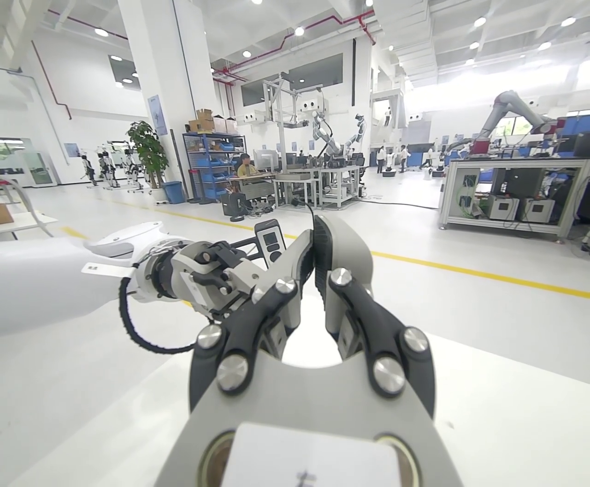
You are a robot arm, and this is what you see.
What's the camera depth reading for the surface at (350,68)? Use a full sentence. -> The z-distance from the camera to the surface at (350,68) is 599 cm.
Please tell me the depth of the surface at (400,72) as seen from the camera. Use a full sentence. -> The distance from the camera to the surface at (400,72) is 647 cm.
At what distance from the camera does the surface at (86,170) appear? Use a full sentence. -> As far as I can tell, the surface at (86,170) is 604 cm from the camera.
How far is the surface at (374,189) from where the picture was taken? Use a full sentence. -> The camera sees the surface at (374,189) at a depth of 540 cm.
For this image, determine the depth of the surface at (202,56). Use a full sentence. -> Seen from the camera, the surface at (202,56) lies at a depth of 423 cm.
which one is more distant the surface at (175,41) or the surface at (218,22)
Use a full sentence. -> Depth comparison of the surface at (175,41) and the surface at (218,22): the farther is the surface at (218,22).
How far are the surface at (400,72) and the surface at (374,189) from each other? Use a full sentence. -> In the real scene, the surface at (400,72) and the surface at (374,189) are separated by 420 cm, point to point.
